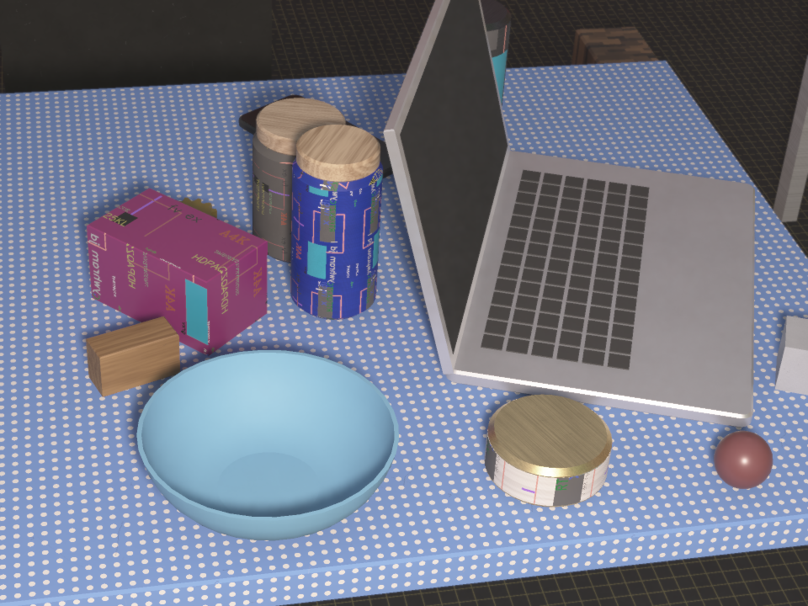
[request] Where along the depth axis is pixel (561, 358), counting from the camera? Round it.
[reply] Approximately 119 cm.
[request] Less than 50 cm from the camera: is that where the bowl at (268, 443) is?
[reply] no
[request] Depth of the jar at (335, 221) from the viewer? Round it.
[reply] 118 cm, roughly.
